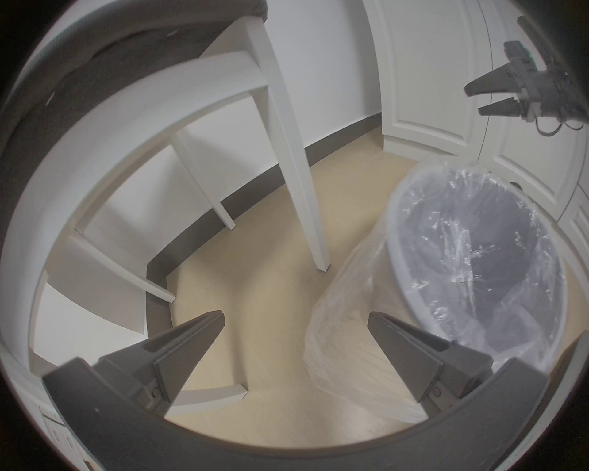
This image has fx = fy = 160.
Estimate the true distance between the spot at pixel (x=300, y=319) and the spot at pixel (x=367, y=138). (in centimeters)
93.7 centimeters
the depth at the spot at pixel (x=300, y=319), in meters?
0.306 meters
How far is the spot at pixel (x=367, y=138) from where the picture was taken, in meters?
0.755 meters
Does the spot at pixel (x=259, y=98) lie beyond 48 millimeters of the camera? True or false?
true
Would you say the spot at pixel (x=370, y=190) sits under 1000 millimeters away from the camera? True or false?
true
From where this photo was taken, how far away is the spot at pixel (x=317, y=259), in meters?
0.330 meters
